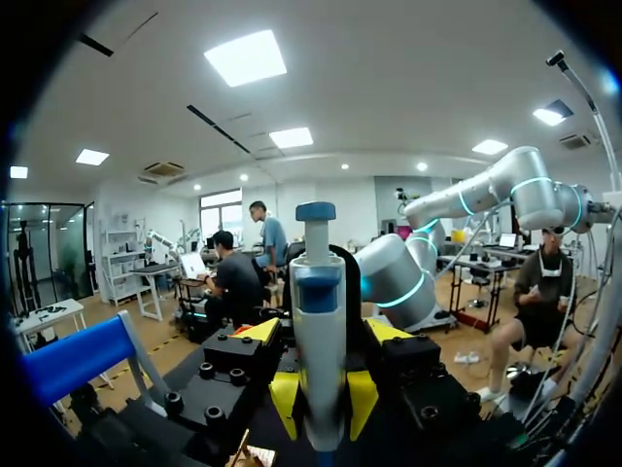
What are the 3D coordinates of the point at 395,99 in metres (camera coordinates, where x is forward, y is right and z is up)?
(1.902, 0.877, 1.709)

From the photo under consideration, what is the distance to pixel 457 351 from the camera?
141.4cm

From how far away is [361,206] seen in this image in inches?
209.90

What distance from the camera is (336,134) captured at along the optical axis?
9.760ft

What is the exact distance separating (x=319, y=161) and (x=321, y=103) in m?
2.005

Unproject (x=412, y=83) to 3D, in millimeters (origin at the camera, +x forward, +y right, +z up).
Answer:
(1526, 964, 1693)

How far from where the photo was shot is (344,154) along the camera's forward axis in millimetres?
3609

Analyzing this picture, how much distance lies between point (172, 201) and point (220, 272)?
469.8 cm

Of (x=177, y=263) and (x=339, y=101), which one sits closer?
(x=339, y=101)

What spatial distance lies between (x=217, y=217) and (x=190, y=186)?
137.0 centimetres

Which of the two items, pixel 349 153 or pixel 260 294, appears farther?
pixel 349 153

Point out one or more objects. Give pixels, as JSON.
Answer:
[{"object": "pipette", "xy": [319, 311]}]

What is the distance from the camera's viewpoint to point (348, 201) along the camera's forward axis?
533.8 centimetres

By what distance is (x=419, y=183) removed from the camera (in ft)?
17.024

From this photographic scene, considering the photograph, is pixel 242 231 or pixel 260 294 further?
pixel 242 231

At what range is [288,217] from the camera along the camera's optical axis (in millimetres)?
5395

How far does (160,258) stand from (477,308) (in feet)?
21.252

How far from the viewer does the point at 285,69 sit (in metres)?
1.328
